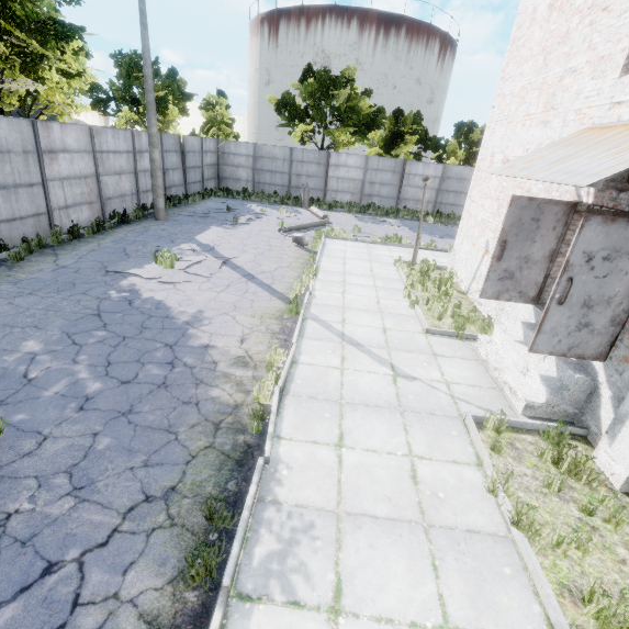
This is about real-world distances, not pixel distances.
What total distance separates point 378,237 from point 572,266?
13289 mm

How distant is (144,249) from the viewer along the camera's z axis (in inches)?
477

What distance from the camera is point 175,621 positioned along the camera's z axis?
303cm

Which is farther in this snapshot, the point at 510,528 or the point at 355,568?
the point at 510,528

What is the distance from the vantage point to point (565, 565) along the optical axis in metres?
3.81

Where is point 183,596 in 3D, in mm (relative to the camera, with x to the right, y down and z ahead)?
(-1189, 2563, 3200)

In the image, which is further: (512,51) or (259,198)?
(259,198)

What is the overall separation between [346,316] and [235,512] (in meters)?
5.73

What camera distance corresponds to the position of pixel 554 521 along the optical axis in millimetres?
4274

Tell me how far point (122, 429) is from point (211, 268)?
7.05 metres

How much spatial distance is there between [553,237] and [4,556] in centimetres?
940

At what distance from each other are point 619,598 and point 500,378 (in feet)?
12.4

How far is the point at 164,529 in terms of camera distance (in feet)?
12.2

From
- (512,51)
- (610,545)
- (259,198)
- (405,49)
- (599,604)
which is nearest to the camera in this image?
(599,604)

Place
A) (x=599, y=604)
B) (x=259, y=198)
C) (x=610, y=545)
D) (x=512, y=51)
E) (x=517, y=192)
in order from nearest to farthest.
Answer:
(x=599, y=604), (x=610, y=545), (x=517, y=192), (x=512, y=51), (x=259, y=198)

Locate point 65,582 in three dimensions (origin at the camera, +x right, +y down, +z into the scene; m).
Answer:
(-2.27, 2.44, 3.21)

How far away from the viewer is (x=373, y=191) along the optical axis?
27718 millimetres

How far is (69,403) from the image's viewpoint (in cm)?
524

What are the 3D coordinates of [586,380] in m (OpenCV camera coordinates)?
(4.41, 1.06, 5.71)

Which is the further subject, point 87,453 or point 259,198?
point 259,198

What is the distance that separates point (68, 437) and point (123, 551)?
1955 mm

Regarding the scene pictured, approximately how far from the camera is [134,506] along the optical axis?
154 inches

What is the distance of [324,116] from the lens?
88.1 ft
